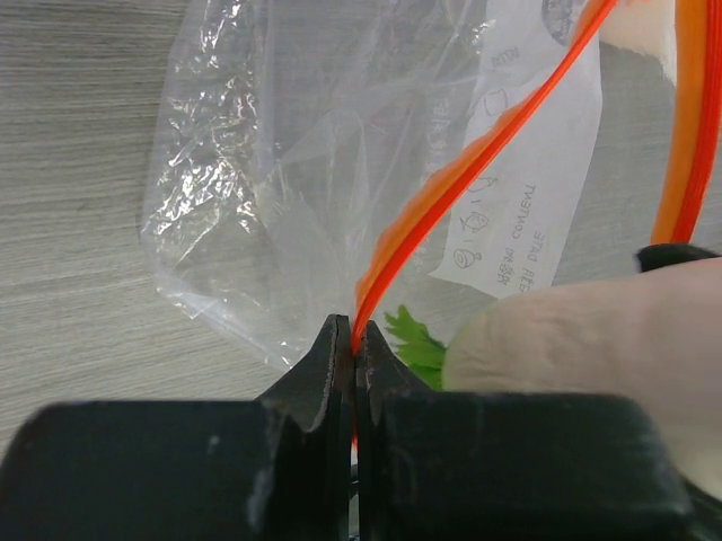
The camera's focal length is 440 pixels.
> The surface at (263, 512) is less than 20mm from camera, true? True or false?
false
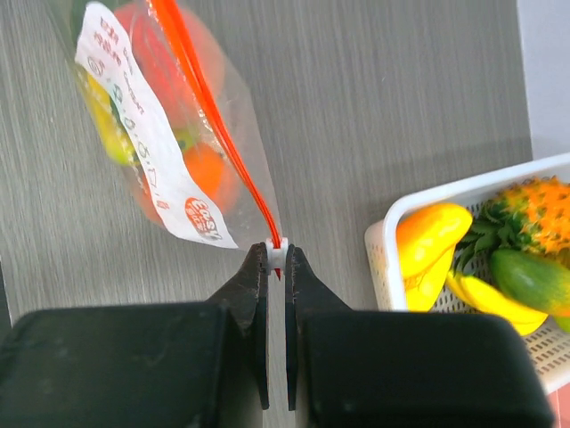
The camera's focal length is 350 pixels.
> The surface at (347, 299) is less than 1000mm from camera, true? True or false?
true
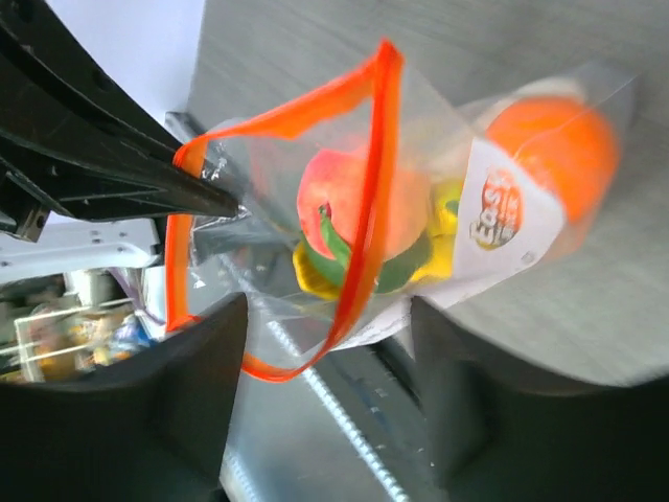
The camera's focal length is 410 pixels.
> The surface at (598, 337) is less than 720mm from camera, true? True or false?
true
